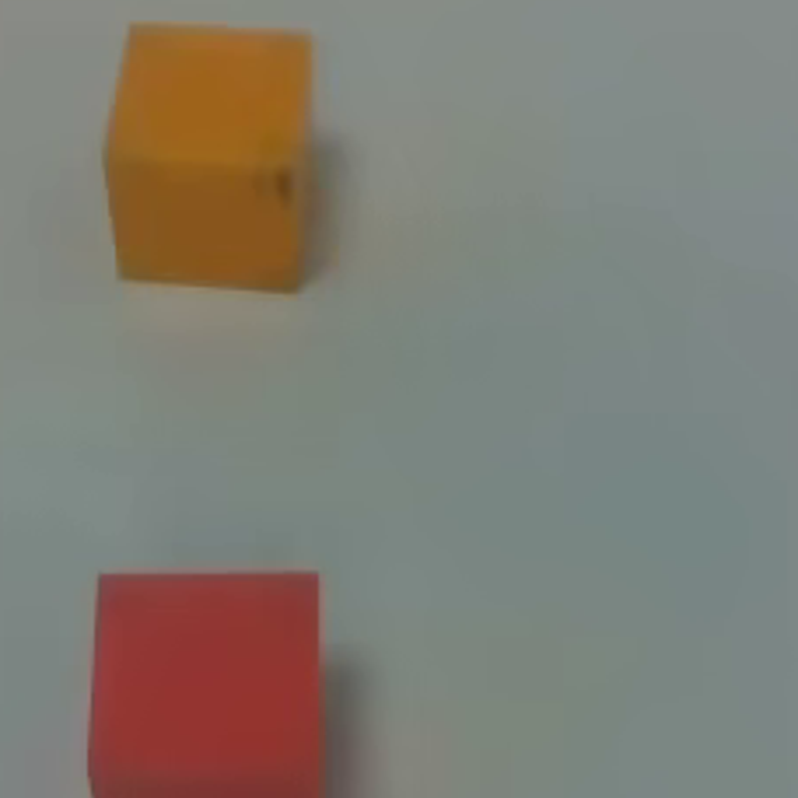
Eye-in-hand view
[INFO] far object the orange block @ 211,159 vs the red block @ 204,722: the orange block
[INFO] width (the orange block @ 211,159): 4.3 centimetres
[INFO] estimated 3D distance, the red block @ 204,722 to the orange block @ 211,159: 13.8 centimetres
